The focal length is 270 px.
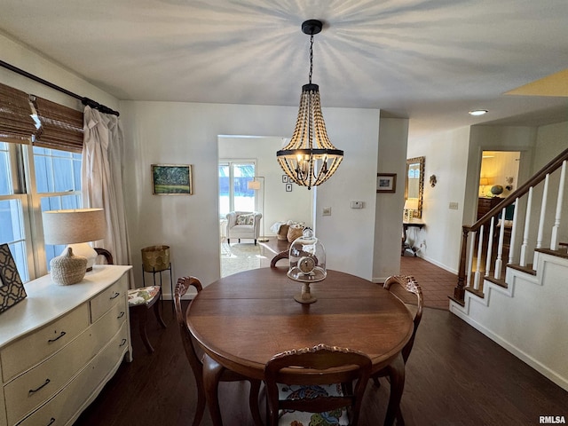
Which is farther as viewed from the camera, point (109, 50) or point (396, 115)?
point (396, 115)

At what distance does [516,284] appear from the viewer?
2352mm

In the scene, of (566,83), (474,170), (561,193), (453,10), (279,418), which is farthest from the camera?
(474,170)

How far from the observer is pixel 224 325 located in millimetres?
1380

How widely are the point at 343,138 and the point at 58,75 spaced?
2.86m

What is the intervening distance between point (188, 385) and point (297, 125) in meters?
2.03

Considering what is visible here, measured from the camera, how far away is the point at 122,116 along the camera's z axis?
3.08m

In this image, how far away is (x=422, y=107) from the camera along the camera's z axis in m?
3.22

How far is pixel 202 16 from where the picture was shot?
1.48m

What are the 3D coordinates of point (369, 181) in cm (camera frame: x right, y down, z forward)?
(112, -41, 349)

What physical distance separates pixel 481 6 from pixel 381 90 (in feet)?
4.24

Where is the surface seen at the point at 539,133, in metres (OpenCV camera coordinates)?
(4.05, -1.26, 4.22)

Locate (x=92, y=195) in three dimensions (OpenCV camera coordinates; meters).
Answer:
(-1.77, -0.16, 2.47)

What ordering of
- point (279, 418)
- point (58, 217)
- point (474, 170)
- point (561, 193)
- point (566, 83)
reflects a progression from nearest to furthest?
point (279, 418)
point (58, 217)
point (561, 193)
point (566, 83)
point (474, 170)

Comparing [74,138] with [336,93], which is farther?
[336,93]

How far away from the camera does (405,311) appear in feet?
5.08

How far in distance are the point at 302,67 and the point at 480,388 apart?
2788mm

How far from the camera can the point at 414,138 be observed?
5.32 metres

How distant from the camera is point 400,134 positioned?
3.81 m

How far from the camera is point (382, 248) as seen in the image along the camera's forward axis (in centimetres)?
395

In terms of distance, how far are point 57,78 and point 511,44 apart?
3.35 m

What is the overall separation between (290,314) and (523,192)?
2.43 metres

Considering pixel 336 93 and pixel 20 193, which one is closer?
pixel 20 193
